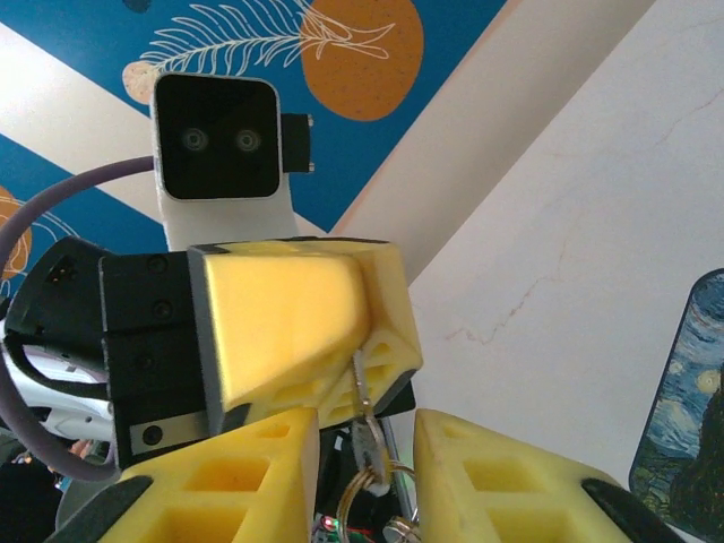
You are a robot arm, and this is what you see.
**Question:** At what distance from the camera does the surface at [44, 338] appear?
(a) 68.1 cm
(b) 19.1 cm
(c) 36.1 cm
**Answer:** b

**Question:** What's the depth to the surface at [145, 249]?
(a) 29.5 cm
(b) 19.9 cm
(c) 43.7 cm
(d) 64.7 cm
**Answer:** d

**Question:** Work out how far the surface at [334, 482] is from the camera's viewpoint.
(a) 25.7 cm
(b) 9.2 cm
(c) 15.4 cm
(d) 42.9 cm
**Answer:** d

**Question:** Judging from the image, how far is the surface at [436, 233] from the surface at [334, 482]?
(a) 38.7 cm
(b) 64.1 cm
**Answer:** a

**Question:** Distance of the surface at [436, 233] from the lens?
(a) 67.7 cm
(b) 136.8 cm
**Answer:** a

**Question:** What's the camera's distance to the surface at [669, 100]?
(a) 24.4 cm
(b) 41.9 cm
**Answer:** b

